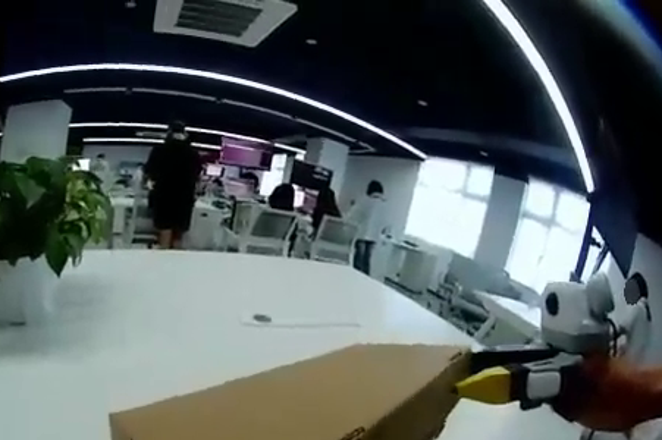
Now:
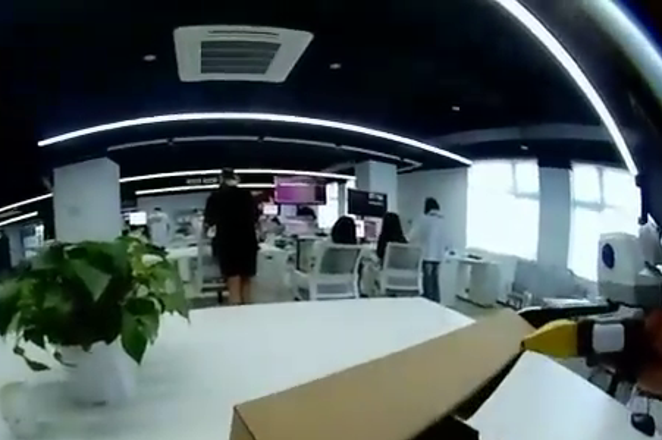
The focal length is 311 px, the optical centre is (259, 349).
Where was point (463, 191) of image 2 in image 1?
[411, 182]
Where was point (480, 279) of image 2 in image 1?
[414, 266]
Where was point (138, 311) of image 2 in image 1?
[66, 231]
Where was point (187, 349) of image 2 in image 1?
[109, 281]
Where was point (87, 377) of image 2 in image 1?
[10, 297]
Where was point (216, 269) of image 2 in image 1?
[149, 221]
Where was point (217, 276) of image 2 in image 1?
[150, 228]
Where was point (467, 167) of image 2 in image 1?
[420, 161]
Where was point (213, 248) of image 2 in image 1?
[150, 200]
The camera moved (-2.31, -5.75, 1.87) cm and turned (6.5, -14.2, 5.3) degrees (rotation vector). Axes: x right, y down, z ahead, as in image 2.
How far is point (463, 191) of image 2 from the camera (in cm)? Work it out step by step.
Match in image 1: (411, 182)
Lens distortion: too large to triangulate
Depth by eye ≈ 456.2 cm
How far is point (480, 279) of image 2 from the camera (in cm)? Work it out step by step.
Match in image 1: (414, 266)
Lens distortion: too large to triangulate
Depth by eye ≈ 397.4 cm
